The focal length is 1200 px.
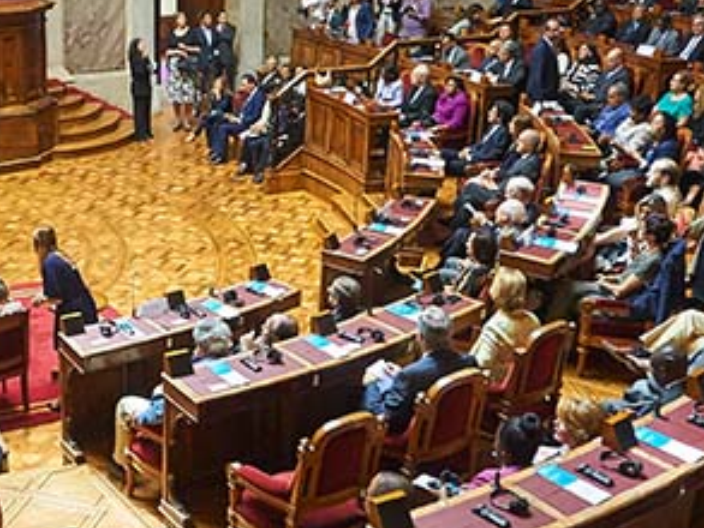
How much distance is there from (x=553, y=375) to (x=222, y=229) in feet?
17.3

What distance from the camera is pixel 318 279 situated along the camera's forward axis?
396 inches

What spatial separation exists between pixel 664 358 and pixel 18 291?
218 inches

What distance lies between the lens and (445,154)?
11976 millimetres

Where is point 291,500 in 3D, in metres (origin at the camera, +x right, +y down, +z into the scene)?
(-0.27, 1.07, 5.34)

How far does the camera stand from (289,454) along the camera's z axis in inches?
256

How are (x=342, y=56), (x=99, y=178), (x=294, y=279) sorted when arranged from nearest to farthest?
(x=294, y=279) < (x=99, y=178) < (x=342, y=56)

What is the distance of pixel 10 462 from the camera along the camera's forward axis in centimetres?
673

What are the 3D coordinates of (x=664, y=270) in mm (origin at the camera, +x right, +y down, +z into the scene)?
(1893, 57, 7725)

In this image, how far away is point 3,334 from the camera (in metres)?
7.19

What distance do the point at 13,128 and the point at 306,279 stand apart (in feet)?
16.1

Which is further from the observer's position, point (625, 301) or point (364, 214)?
point (364, 214)

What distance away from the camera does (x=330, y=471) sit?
5370mm

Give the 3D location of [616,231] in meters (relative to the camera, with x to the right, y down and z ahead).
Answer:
(1.84, -0.21, 8.90)

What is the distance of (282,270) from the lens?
33.8 feet

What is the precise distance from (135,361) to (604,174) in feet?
17.0

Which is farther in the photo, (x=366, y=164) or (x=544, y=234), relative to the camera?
(x=366, y=164)

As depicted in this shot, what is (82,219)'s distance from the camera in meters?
11.6

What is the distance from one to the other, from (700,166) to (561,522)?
6.49 meters

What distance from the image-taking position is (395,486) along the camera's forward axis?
4.47 metres

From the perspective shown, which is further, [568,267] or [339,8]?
[339,8]

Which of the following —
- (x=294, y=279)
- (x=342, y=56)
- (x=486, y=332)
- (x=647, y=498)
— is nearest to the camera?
(x=647, y=498)

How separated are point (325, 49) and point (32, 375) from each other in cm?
900
